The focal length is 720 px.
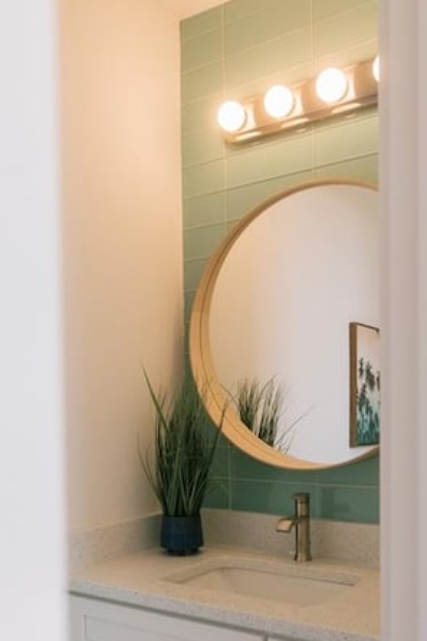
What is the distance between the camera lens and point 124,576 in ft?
5.67

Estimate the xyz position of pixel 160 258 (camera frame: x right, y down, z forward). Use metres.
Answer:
(-0.17, -0.18, 2.32)

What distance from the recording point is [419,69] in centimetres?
105

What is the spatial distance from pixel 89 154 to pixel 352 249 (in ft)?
2.56

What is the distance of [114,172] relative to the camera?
2.18 meters

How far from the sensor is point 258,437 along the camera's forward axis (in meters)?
2.17

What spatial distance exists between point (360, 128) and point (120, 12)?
2.58 feet

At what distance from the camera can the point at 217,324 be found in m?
2.31

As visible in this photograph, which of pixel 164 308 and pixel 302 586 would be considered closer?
pixel 302 586

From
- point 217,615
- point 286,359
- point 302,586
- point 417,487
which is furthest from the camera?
point 286,359

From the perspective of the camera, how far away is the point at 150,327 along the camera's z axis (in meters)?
2.25

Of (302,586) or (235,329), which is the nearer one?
(302,586)

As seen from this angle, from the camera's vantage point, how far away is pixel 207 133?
2408 millimetres

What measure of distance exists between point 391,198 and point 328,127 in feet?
3.79

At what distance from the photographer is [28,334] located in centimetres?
27

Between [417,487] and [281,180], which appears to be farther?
[281,180]

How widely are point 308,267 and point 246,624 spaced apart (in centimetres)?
111

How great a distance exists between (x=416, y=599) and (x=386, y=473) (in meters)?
0.18

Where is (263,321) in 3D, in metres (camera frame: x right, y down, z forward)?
(0.15, 0.01, 2.23)

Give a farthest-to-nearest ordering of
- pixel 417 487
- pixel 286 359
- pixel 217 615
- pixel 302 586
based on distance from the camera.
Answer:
pixel 286 359
pixel 302 586
pixel 217 615
pixel 417 487

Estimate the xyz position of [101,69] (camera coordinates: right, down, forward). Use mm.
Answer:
(-323, -691, 2178)

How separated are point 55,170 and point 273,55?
6.98ft

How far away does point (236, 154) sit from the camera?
92.0 inches
